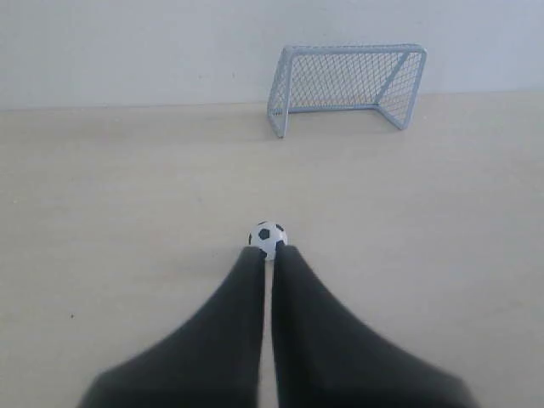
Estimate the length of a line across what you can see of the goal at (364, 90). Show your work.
Real span ≈ 21.5 cm
Edges: (269, 92), (418, 89)
Apparent span = √((418 − 269)² + (92 − 89)²) = 149 px
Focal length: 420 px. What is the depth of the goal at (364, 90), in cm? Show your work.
Depth = focal length × real span / apparent span = 420 × 21.5 / 149 = 60.6 cm
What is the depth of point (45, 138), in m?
0.551
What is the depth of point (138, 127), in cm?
59.0
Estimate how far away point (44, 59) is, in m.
0.575
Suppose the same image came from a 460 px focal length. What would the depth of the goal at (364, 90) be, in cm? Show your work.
Depth = focal length × real span / apparent span = 460 × 21.5 / 149 = 66.4 cm
